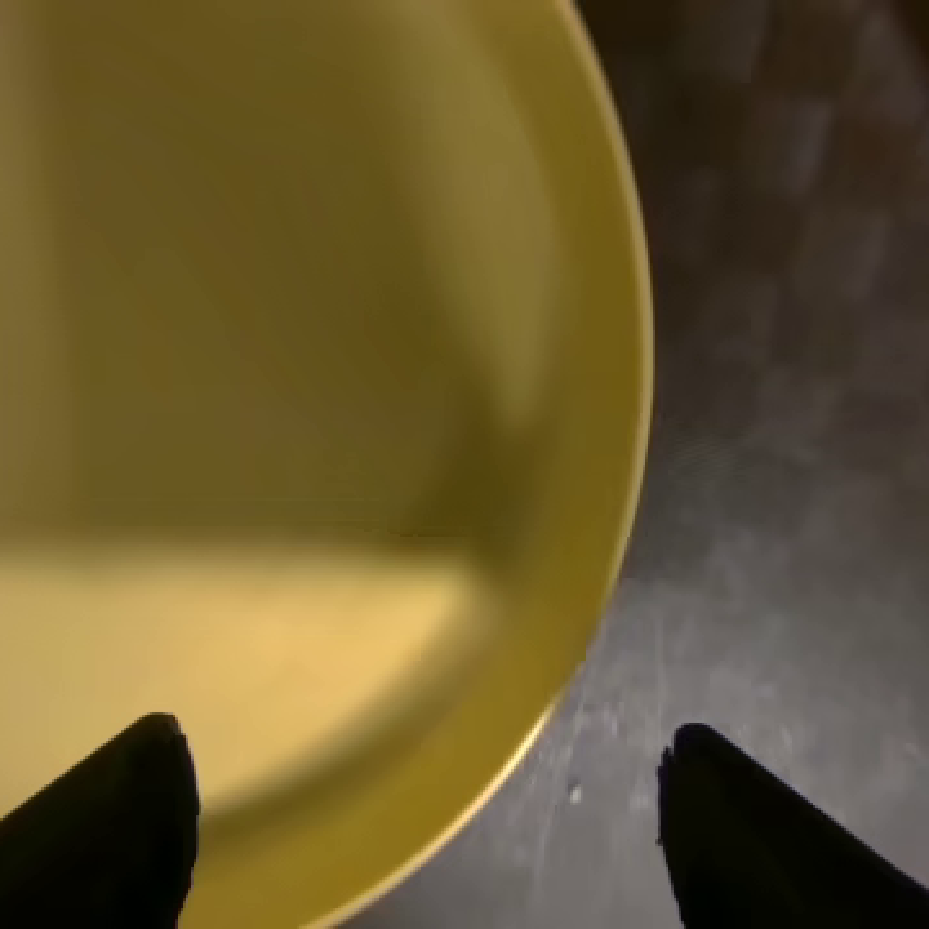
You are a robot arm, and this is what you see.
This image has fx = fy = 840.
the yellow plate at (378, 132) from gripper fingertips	8 centimeters.
